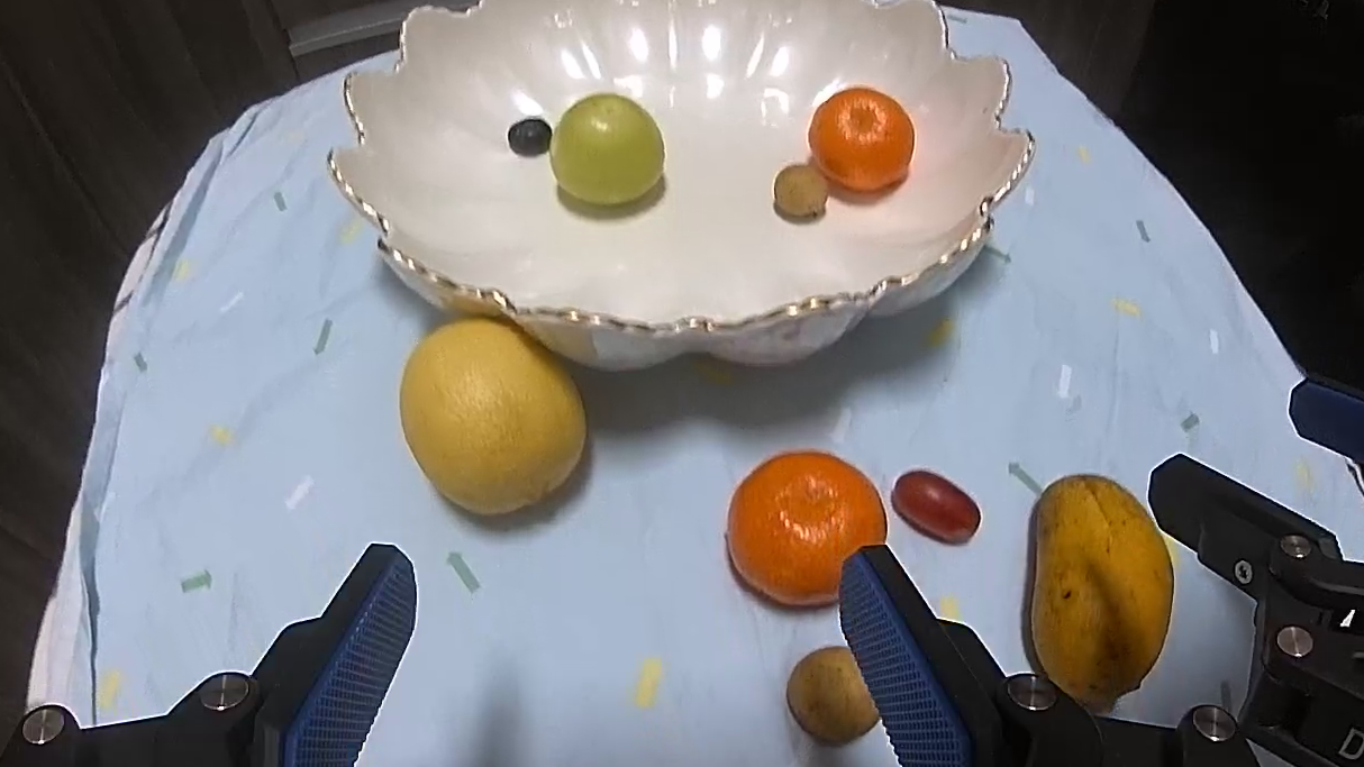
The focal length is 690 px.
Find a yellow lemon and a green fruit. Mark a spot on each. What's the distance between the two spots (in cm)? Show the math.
Yellow lemon: at (488, 408), depth ≈ 18.7 cm
Green fruit: at (607, 155), depth ≈ 26.7 cm
Gap across the image ≈ 10.1 cm
Depth gap = 26.7 - 18.7 = 8.0 cm
Total distance = √(gap across the image² + depth gap²) = √(10.1² + 8.0²) = 12.9 cm
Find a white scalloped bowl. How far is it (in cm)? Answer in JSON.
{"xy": [731, 48], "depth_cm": 34.2}
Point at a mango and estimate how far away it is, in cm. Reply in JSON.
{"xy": [1099, 601], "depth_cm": 15.3}
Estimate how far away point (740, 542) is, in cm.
18.5
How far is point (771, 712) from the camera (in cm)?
17.6
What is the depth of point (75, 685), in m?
0.174
